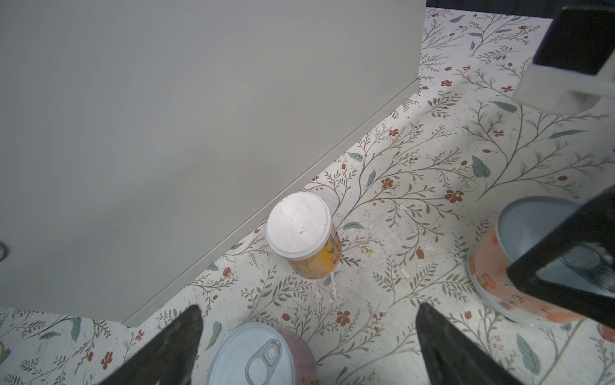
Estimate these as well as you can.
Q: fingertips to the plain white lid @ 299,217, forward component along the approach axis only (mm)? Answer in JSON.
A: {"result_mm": 116}
